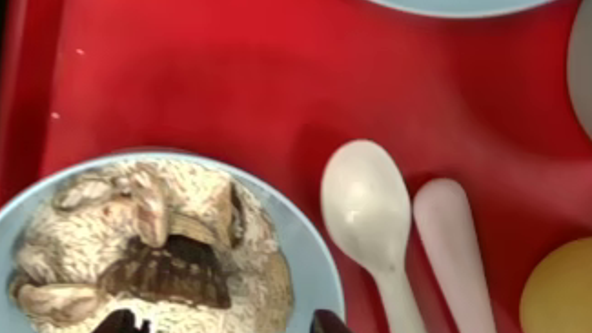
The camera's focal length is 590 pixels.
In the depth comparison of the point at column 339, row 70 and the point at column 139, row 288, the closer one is the point at column 139, row 288.
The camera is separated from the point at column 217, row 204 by 20.5 cm.
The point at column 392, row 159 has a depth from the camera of 23.1 cm.
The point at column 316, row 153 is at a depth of 22.3 cm.
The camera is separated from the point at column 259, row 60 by 20.7 cm.
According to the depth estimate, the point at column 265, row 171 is 22.0 cm from the camera.
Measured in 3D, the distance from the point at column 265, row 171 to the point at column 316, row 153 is 2.0 cm.
